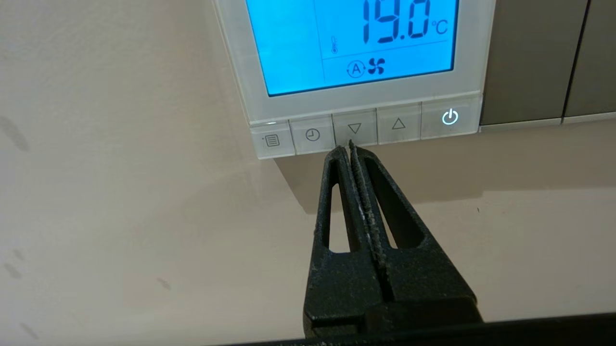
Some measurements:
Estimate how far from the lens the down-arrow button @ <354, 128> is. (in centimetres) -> 11.2 centimetres
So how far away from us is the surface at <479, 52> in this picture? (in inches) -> 3.8 inches
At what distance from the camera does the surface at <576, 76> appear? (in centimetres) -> 10.1 centimetres
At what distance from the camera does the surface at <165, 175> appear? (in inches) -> 5.7 inches
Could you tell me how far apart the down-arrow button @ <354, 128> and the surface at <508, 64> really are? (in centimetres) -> 5.4 centimetres
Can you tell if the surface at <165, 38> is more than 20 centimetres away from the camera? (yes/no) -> No
